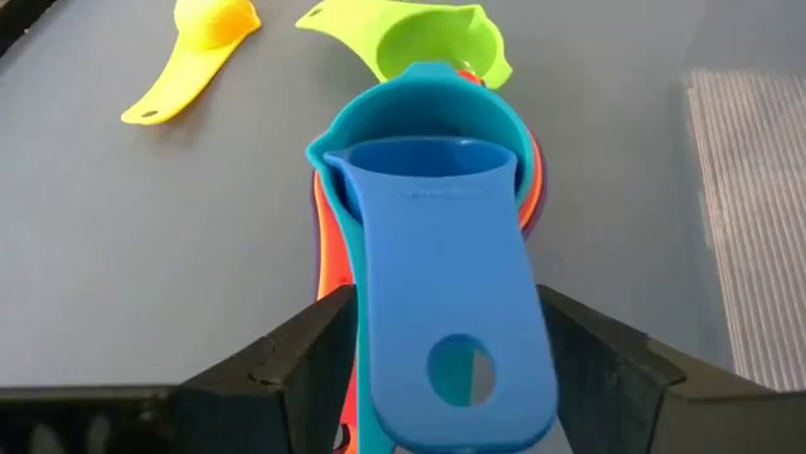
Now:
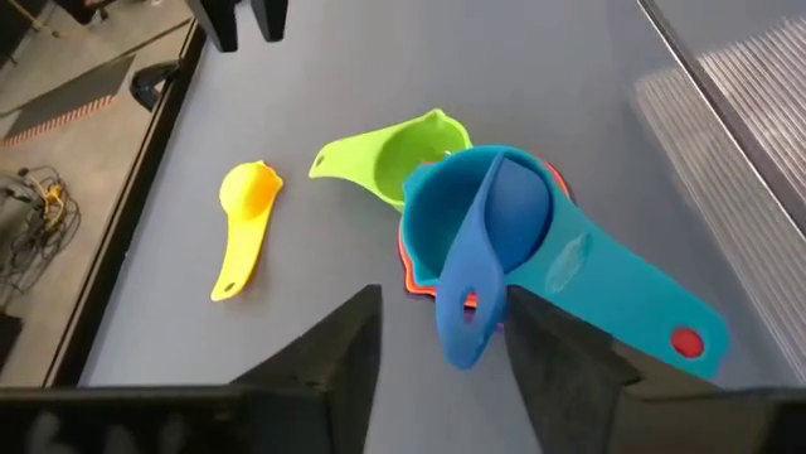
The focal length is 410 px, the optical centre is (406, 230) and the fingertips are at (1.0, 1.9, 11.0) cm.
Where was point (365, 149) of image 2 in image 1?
[375, 18]
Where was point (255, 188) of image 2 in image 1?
[224, 17]
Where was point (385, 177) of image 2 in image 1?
[390, 58]
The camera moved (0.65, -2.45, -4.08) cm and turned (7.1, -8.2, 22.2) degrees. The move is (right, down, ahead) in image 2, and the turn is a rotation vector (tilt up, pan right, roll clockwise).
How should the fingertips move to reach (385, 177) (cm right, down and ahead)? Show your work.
Same point in image 1: (390, 58)
Lens distortion: small
Corrected for the turn = (390, 58) rotated by (-7.1, 8.2, -22.2) degrees = (395, 121)
Shift in y = 121 - 177 = -56 px
Pixels from centre = 121 - 230 = -109 px
Depth = (focal length * move down - pixels from centre * move ahead) / shift = (410 * (-2.45) - (-109) * (-4.08)) / (-56) = (-1004.5 - 444.72) / (-56) = -1449.22 / (-56) = 25.9 cm
Right of the camera = (x - centre x) * depth / focal length = (385 - 406) * 25.9 / 410 = -1.3 cm
Down from the camera = (y - centre y) * depth / focal length = (177 - 230) * 25.9 / 410 = -3.3 cm
Offset = (right, down, depth) - fingertips = (-1.3, -3.3, 25.9) - (1.0, 1.9, 11.0) = (-2.3, -5.2, 14.9) cm
Between the fingers? no
